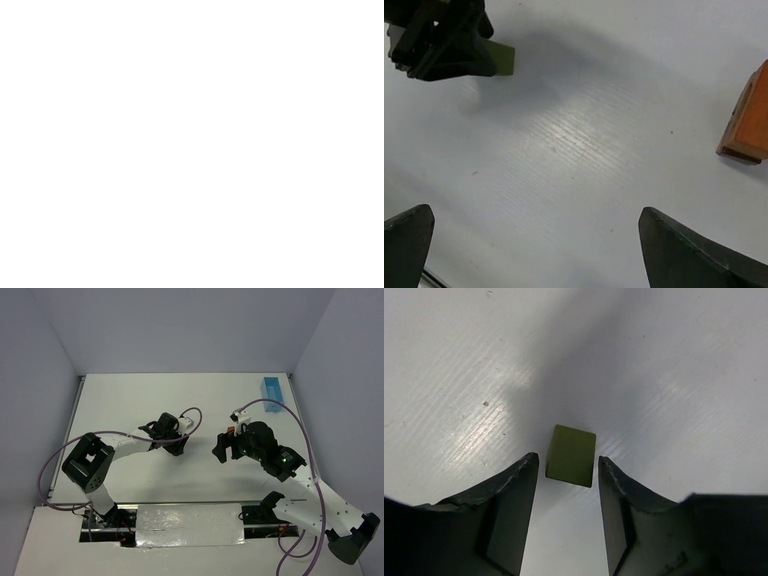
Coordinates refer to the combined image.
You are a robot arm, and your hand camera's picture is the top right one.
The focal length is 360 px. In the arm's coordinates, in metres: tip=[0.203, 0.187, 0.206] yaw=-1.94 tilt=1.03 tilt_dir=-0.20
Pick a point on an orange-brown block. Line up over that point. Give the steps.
Orange-brown block: pixel (766, 111)
Spot straight below the gripper: (597, 216)
Gap right in the image ≈ 0.124 m
Gap up in the image ≈ 0.070 m
Image right, in the arm's axes = (cos(yaw), sin(yaw)) = (cos(-1.94), sin(-1.94)) = (-0.361, -0.933)
Image up, in the arm's axes = (-sin(yaw), cos(yaw)) = (0.933, -0.361)
Move = gap right · image right + gap up · image up = 0.124 · (-0.361, -0.933) + 0.070 · (0.933, -0.361) = (0.021, -0.141) m
Target = tip + move = (0.203, 0.187) + (0.021, -0.141) = (0.224, 0.046) m
Length of the move = √(0.021² + (-0.141)²) = 0.143 m
Lined up already (within 0.02 m)? 0.143 ≥ 0.02, so no
